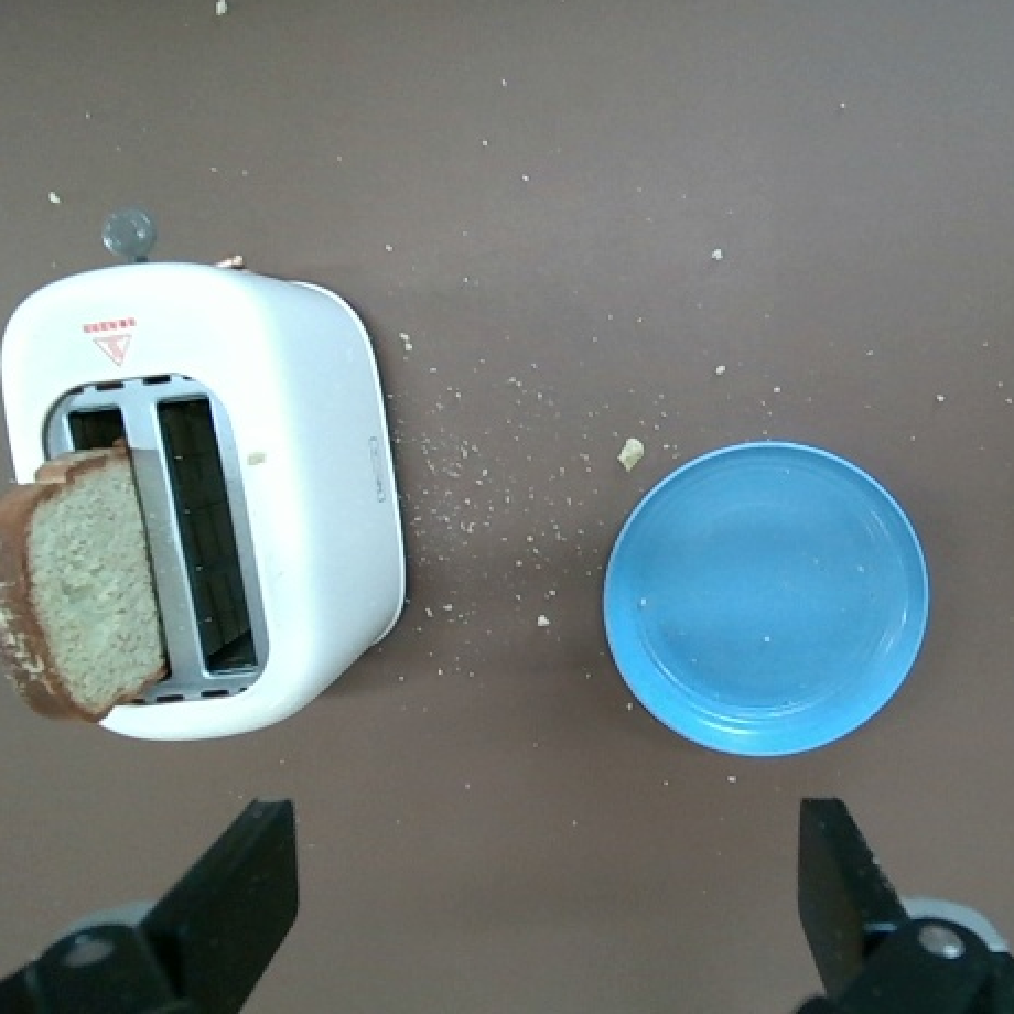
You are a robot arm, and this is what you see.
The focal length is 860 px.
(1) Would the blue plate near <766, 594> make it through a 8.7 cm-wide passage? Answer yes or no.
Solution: No
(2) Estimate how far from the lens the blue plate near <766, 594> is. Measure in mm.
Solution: 542 mm
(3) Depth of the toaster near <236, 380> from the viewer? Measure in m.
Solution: 0.375 m
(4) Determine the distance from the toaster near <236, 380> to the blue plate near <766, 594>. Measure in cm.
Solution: 33.3 cm
